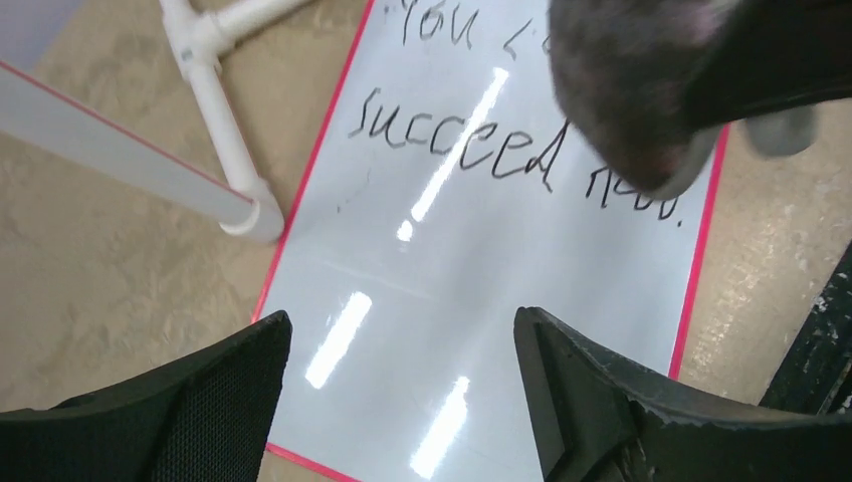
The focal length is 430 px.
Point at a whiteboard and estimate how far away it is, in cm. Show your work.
Pixel: (465, 220)
Opposite edges: (294, 209), (693, 291)
Size in pixels = √((693 - 294)² + (291 - 209)²) = 407 px
Real size ≈ 29.7 cm
Depth = focal length · real size / size in pixels = 430 · 29.7 / 407 = 31.4 cm
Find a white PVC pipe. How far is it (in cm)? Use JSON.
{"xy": [240, 24], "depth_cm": 37.6}
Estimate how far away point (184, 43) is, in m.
0.367
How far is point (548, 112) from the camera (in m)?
0.325
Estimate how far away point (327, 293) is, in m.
0.329
